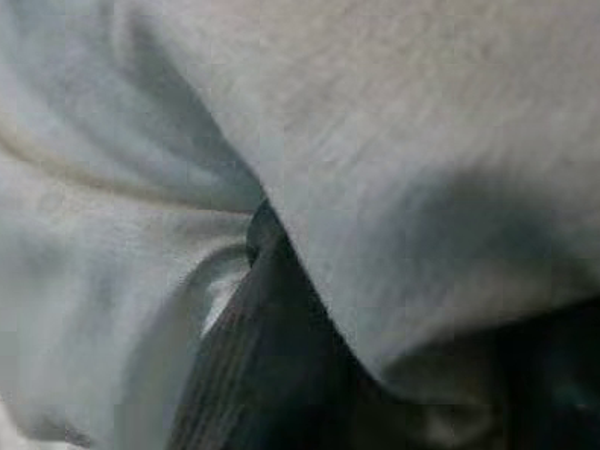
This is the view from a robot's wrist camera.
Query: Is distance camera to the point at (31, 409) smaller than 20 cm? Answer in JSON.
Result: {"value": true}
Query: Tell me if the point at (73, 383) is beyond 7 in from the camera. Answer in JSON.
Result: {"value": false}
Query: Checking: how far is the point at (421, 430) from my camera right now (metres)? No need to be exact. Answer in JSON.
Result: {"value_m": 0.07}
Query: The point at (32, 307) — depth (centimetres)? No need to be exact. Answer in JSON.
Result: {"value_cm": 11}
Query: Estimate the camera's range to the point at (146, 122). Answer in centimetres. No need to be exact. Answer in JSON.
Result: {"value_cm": 9}
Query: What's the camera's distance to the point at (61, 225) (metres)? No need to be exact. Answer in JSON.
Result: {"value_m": 0.11}
